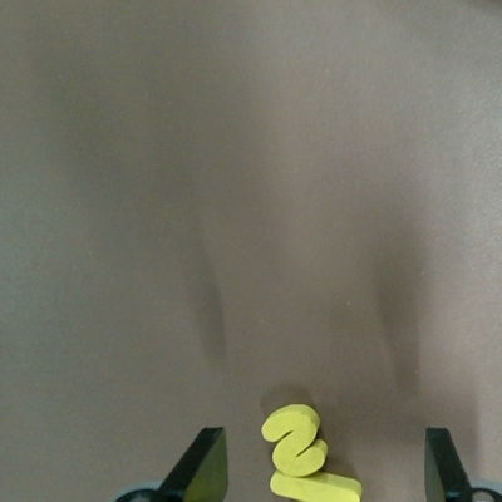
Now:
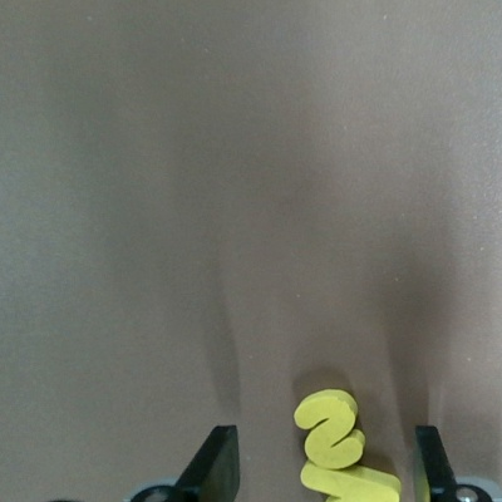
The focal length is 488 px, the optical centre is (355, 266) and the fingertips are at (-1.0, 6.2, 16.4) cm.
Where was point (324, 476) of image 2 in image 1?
[291, 483]
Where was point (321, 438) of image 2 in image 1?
[287, 449]
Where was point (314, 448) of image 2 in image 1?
[281, 458]
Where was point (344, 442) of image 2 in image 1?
[308, 451]
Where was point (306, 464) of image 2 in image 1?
[275, 473]
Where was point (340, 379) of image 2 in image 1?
[303, 395]
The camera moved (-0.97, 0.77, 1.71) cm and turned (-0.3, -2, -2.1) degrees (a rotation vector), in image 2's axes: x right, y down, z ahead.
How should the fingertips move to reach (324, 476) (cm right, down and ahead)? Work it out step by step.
Match in image 1: (291, 483)
Lens distortion: small
With the camera's turn undone = (291, 483) rotated by (0.3, 2, 2.1) degrees = (301, 477)
Disparity in x = 301 − 324 = -23 px
Pixels from centre = 301 − 355 = -54 px
Depth = (focal length × move right − pixels from centre × move ahead) / disparity = (488 × (-0.97) − (-54) × 1.71) / (-23) = (-473.36 − (-92.34)) / (-23) = -381.02 / (-23) = 16.6 cm
Right of the camera = (x − centre x) × depth / focal length = (324 − 355) × 16.6 / 488 = -1.1 cm
Down from the camera = (y − centre y) × depth / focal length = (476 − 266) × 16.6 / 488 = 7.1 cm
Offset = (right, down, depth) − fingertips = (-1.1, 7.1, 16.6) − (-1.0, 6.2, 16.4) = (-0.1, 0.9, 0.2) cm
Would the fingertips close on that exact spot? yes
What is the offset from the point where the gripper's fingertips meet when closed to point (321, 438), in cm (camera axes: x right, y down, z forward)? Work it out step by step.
Match in image 1: (287, 449)
Lens distortion: small
With the camera's turn undone = (287, 449) rotated by (0.3, 2, 2.1) degrees = (298, 443)
Disparity in x = 298 − 321 = -23 px
Pixels from centre = 298 − 355 = -57 px
Depth = (focal length × move right − pixels from centre × move ahead) / disparity = (488 × (-0.97) − (-57) × 1.71) / (-23) = (-473.36 − (-97.47)) / (-23) = -375.89 / (-23) = 16.3 cm
Right of the camera = (x − centre x) × depth / focal length = (321 − 355) × 16.3 / 488 = -1.1 cm
Down from the camera = (y − centre y) × depth / focal length = (438 − 266) × 16.3 / 488 = 5.7 cm
Offset = (right, down, depth) − fingertips = (-1.1, 5.7, 16.3) − (-1.0, 6.2, 16.4) = (-0.1, -0.5, -0.1) cm
Would the fingertips close on that exact spot? yes
